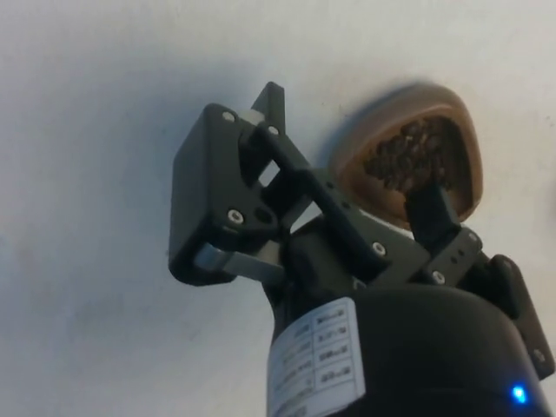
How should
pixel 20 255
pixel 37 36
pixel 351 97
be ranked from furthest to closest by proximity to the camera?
pixel 20 255 → pixel 351 97 → pixel 37 36

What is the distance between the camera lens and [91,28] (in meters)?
0.242

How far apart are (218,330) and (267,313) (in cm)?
3.9

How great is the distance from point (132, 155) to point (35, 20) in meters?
0.078

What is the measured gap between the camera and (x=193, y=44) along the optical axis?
0.822ft

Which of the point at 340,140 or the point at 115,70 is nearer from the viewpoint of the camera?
the point at 115,70

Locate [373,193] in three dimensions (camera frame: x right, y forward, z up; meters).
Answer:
(0.053, 0.295, 0.014)

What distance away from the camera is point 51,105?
26.4cm

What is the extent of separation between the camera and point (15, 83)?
0.255 meters

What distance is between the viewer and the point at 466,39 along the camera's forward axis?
0.260 meters

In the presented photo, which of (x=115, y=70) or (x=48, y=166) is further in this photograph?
(x=48, y=166)

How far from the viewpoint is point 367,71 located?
0.266 m

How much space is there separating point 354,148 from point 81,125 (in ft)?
0.459

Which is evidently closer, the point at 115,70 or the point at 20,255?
the point at 115,70

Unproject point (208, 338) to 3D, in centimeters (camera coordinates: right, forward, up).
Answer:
(-5.2, 38.8, -8.8)

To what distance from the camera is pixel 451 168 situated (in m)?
0.295

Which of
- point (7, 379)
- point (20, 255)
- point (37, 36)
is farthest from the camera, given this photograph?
point (7, 379)

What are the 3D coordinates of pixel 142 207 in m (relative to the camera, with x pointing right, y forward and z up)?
(-0.080, 0.307, 0.006)

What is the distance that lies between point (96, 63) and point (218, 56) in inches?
2.26

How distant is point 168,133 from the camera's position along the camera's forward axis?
10.96 inches

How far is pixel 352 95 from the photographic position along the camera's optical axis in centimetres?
27.4

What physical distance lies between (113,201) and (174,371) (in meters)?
0.166
